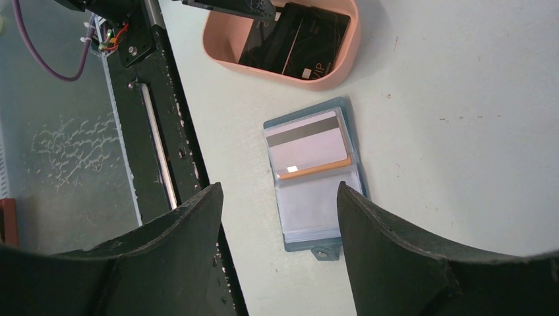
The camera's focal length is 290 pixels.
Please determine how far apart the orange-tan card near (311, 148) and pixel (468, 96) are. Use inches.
about 6.4 in
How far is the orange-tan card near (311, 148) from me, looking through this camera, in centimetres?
about 32.0 cm
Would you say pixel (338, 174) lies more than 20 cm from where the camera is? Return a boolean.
true
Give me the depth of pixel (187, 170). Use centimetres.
about 40.1 cm
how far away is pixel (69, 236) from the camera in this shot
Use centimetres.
about 49.1 cm
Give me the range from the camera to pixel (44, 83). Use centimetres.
about 56.1 cm
